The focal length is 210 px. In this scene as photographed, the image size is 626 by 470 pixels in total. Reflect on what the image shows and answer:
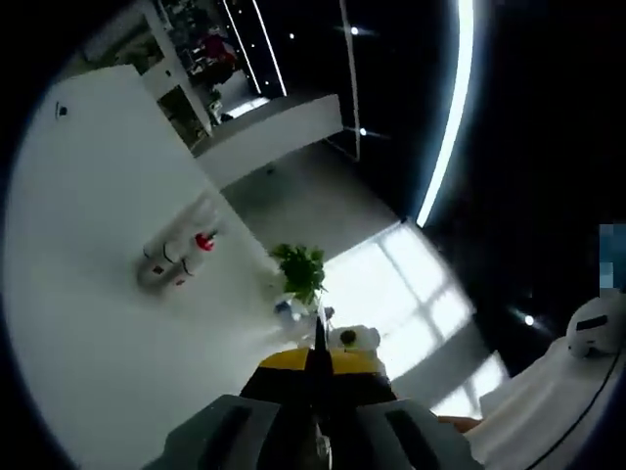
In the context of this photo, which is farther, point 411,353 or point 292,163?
point 292,163

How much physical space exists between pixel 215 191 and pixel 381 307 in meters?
2.100

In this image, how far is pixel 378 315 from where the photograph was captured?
7.528ft

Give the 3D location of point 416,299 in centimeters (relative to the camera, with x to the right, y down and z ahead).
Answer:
(116.7, 53.2, 230.4)

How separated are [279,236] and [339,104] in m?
2.146

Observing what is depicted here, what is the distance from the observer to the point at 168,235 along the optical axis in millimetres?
250

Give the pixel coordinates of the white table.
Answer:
(88, 196)

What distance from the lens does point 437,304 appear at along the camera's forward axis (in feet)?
7.318

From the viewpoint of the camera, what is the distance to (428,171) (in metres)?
2.326

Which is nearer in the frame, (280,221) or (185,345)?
(185,345)

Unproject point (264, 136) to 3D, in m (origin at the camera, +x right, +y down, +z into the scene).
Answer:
(-0.739, -1.562, 2.323)

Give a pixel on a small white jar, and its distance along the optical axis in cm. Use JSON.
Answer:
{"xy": [354, 339], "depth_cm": 26.9}

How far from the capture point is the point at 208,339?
36.3cm

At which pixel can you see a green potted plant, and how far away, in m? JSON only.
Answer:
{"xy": [300, 271], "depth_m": 1.148}

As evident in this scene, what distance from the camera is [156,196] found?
0.394 meters

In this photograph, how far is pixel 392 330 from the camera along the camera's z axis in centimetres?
219.2

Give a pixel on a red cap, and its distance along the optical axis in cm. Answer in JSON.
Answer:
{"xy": [204, 242], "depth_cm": 30.8}

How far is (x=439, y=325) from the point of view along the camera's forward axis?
2.116 m

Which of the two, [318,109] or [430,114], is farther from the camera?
[318,109]

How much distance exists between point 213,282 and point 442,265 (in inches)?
106.52

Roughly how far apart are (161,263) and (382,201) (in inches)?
119.78
